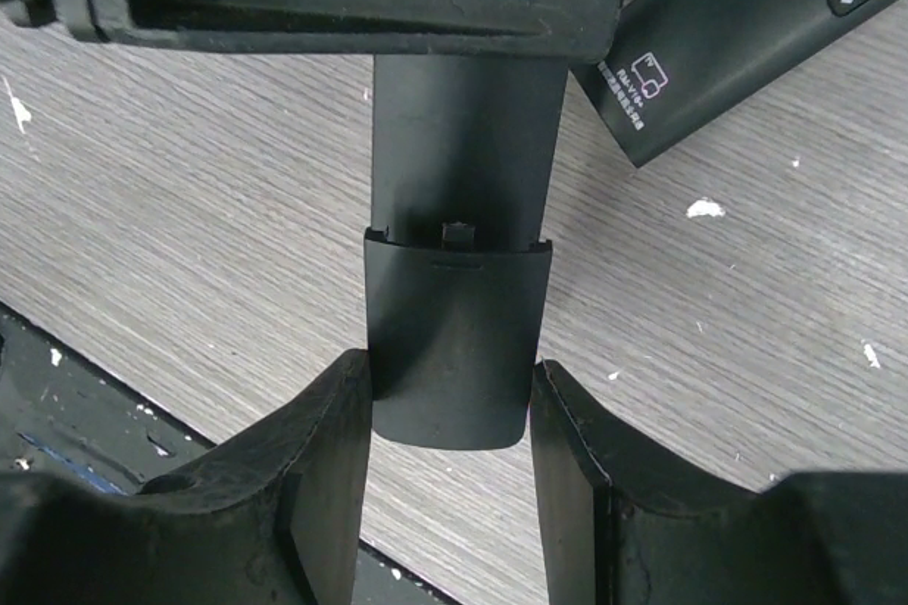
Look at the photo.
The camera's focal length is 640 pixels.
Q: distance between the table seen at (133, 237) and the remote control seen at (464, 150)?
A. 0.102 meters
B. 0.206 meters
B. 0.206 meters
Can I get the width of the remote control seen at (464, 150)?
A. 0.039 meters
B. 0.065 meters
A. 0.039 meters
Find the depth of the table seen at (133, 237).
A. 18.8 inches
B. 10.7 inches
B. 10.7 inches
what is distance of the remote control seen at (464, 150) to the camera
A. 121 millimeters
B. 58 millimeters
A. 121 millimeters
